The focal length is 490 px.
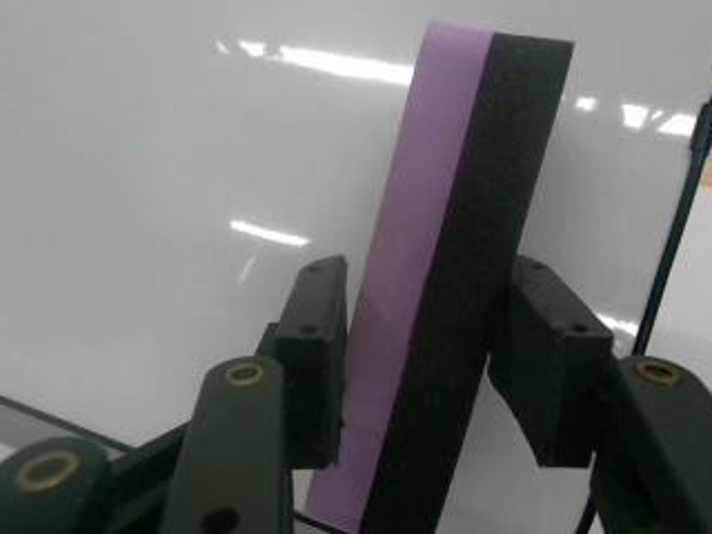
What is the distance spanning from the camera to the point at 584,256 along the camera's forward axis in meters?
0.130

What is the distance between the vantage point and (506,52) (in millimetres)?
79

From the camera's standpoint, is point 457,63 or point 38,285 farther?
point 38,285

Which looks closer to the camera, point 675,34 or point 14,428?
point 675,34

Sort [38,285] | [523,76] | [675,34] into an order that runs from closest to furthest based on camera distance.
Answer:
[523,76] → [675,34] → [38,285]

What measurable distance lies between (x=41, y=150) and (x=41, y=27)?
4.2cm

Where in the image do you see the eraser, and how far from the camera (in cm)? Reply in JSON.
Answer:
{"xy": [452, 256], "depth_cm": 8.4}

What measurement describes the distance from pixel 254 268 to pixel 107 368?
6.6 cm

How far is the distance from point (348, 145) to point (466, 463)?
0.101m

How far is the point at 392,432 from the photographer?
0.295 ft

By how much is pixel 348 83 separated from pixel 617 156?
0.257 feet

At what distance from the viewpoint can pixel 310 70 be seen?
5.73 inches

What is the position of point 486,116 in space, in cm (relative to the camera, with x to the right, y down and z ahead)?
(2.2, -2.5, 8.1)

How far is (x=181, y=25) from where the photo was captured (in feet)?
0.511

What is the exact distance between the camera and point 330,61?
5.67 inches

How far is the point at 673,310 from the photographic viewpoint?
0.256 meters

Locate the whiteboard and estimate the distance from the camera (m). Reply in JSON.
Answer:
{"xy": [130, 167], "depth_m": 0.162}

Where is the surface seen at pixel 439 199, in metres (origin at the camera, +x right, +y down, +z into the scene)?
(0.015, -0.012, 0.084)

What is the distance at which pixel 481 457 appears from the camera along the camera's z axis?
14.1cm
